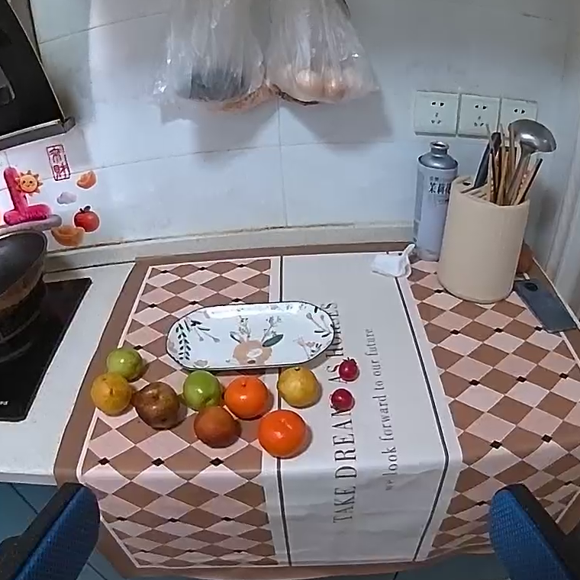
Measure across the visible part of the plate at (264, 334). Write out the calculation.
Actual span ~ 28.1 cm
Edges: (166, 342), (333, 331)
Span in pixels = sqrt((333 - 166)**2 + (342 - 331)**2) = 167 px
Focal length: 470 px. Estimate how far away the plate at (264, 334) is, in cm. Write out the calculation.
Distance = focal length * actual span / span in pixels = 470 * 28.1 / 167 = 79.1 cm
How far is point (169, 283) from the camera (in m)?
0.94
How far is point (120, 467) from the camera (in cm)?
61.9
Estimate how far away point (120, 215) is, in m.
0.96
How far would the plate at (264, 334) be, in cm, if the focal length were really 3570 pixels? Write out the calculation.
Distance = focal length * actual span / span in pixels = 3570 * 28.1 / 167 = 600.7 cm
